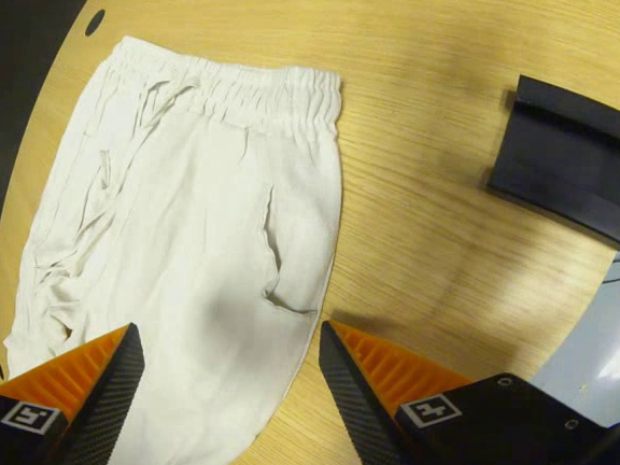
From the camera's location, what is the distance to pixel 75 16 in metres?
0.404

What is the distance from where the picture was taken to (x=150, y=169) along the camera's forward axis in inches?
8.89

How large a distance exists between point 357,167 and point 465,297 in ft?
0.292

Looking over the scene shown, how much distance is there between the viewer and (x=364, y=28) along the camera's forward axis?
0.168m

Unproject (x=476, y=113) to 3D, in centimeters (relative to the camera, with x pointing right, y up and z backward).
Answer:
(8.3, 5.8, -14.2)

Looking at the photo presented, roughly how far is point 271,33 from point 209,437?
0.314 m

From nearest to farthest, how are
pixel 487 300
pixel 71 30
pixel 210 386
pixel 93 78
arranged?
pixel 487 300 < pixel 210 386 < pixel 93 78 < pixel 71 30

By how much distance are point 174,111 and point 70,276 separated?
210 mm

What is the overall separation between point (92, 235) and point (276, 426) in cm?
23.4

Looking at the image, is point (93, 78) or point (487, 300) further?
point (93, 78)

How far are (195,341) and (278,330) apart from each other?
57 mm

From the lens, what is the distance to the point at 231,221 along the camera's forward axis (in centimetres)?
19.2

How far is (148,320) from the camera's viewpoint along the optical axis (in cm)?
21.3

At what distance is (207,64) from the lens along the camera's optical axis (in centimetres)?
21.3

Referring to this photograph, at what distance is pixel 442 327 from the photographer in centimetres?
14.7

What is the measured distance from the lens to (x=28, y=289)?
340 mm

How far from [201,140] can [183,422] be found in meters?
0.221

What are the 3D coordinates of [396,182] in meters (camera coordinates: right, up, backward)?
(0.042, 0.026, -0.161)

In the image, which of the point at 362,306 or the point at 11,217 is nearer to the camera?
the point at 362,306

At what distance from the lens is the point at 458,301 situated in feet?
0.476

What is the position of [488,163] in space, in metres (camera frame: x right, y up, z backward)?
(0.084, 0.031, -0.141)

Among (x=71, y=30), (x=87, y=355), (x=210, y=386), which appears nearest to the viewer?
(x=87, y=355)

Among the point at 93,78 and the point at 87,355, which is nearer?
the point at 87,355
